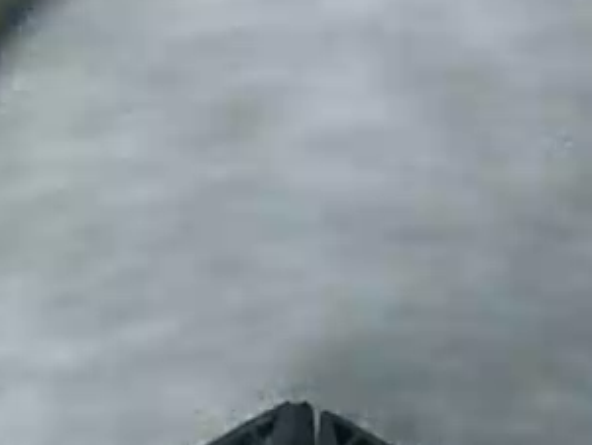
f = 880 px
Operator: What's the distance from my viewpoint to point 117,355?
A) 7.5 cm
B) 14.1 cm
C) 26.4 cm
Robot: B) 14.1 cm
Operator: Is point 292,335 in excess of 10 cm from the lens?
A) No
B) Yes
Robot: B) Yes
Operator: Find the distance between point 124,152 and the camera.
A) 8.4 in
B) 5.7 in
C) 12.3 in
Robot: B) 5.7 in
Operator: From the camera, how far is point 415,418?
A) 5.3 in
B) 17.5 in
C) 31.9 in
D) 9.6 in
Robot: A) 5.3 in
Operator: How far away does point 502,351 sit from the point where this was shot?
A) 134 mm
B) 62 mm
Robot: A) 134 mm
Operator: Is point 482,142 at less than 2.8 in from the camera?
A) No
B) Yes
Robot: A) No
